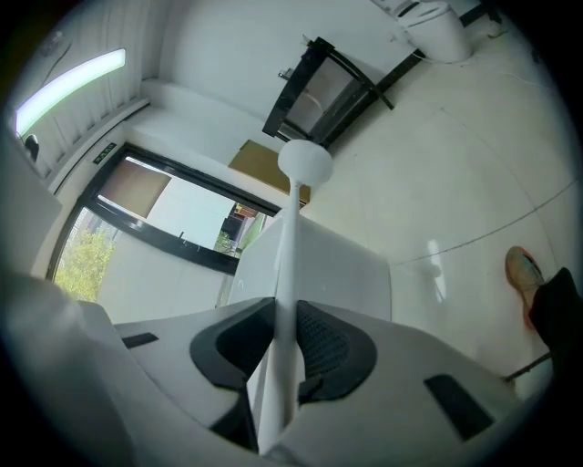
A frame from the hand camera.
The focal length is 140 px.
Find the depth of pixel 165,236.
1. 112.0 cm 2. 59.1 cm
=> 1
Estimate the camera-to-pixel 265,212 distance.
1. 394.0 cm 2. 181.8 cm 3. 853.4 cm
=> 2
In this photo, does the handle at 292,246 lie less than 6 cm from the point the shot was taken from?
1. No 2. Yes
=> 1
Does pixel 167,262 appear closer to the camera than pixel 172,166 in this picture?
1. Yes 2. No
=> 1
